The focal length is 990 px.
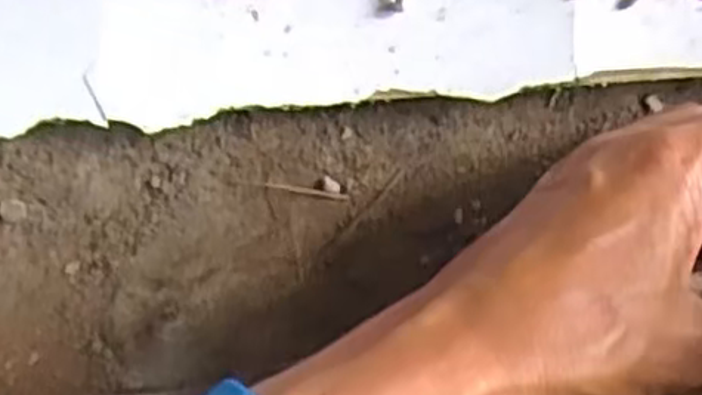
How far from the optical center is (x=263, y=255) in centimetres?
35.4

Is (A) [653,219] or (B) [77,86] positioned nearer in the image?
(A) [653,219]

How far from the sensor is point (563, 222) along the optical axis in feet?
0.917

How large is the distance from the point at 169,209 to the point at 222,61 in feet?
0.184

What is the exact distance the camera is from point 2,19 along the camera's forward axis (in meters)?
0.338

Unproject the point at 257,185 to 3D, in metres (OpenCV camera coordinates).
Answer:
(-0.033, -0.004, 0.356)

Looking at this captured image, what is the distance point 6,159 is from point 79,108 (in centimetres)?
3.7

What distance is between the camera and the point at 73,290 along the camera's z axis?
0.352 m

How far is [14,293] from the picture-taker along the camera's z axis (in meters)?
0.354

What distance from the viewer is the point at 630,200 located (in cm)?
27.9

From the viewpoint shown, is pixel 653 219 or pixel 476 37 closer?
pixel 653 219

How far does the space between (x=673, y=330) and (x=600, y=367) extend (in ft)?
0.087

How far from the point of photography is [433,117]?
0.358 metres

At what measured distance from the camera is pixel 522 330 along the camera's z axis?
25.8cm

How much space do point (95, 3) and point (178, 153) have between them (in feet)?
0.189

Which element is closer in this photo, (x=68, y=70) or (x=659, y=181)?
(x=659, y=181)

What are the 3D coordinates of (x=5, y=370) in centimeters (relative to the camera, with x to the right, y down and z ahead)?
(-12.3, 6.2, 35.4)

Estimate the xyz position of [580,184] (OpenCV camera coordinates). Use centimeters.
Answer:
(6.7, -0.4, 28.7)

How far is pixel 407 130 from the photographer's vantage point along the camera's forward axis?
35.9 cm

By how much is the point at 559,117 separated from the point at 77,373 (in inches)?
7.71

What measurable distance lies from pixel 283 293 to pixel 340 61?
0.086 meters
